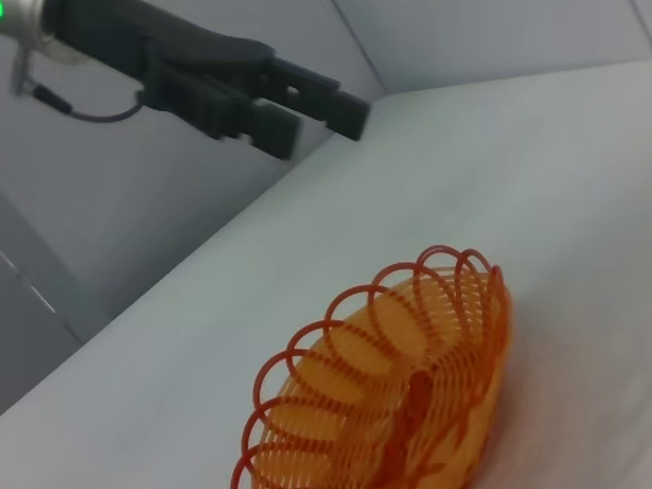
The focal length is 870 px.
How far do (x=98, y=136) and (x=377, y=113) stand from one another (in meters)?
0.292

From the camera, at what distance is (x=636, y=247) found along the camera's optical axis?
455 millimetres

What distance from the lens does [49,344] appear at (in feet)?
4.241

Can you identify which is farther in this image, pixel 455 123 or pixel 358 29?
pixel 358 29

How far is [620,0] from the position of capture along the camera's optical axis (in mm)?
625

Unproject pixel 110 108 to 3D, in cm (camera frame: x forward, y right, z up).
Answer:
(89.3, -22.1, 13.9)

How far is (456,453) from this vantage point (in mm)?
355

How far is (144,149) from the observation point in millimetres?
915

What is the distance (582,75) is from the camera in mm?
688

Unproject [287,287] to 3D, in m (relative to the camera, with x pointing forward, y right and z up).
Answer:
(0.677, -0.030, -0.034)

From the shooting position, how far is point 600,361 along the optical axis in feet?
1.306

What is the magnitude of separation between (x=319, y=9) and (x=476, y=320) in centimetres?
59.3

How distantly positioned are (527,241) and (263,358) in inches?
7.75

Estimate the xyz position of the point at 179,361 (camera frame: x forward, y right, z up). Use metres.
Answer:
(0.682, -0.115, -0.092)

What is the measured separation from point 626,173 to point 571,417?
19.9cm

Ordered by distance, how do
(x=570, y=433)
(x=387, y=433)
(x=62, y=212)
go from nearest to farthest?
(x=570, y=433) < (x=387, y=433) < (x=62, y=212)

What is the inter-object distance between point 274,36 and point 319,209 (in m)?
0.257

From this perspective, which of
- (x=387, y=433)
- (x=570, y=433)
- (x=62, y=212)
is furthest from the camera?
(x=62, y=212)

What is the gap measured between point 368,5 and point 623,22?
12.90 inches

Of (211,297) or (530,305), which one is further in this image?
(211,297)

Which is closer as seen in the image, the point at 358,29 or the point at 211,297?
the point at 211,297

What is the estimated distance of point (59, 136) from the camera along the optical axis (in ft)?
2.887

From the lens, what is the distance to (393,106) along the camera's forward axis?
926 millimetres
